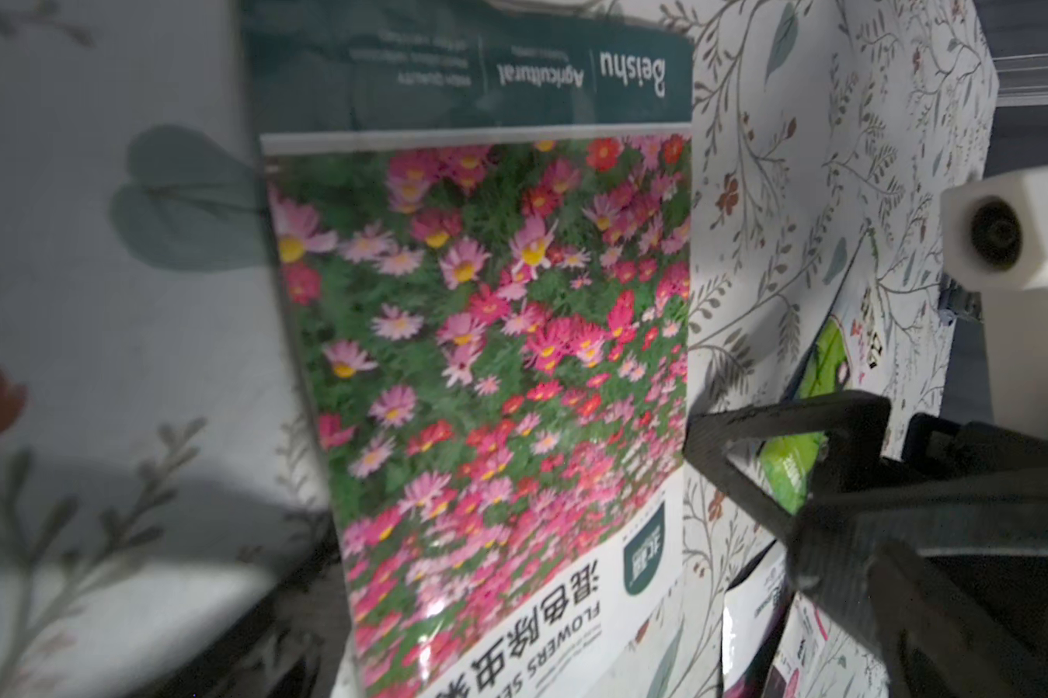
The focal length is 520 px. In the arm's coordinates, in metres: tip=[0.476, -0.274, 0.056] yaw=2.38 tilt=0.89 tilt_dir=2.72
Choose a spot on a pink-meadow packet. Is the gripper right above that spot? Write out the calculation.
Pink-meadow packet: at (474, 140)
Where the gripper would land: (482, 491)
Gap right in the picture ≈ 0.002 m
Gap up in the picture ≈ 0.072 m
Picture right, in the arm's axes = (cos(yaw), sin(yaw)) = (cos(2.38), sin(2.38)) = (-0.724, 0.690)
Picture up, in the arm's axes = (-sin(yaw), cos(yaw)) = (-0.690, -0.724)
Move = gap right × picture right + gap up × picture up = 0.002 × (-0.724, 0.690) + 0.072 × (-0.690, -0.724) = (-0.051, -0.051) m
Target = tip + move = (0.476, -0.274) + (-0.051, -0.051) = (0.425, -0.325) m
Length of the move = √((-0.051)² + (-0.051)²) = 0.072 m
Lined up (within 0.02 m)? 0.072 ≥ 0.02, so no
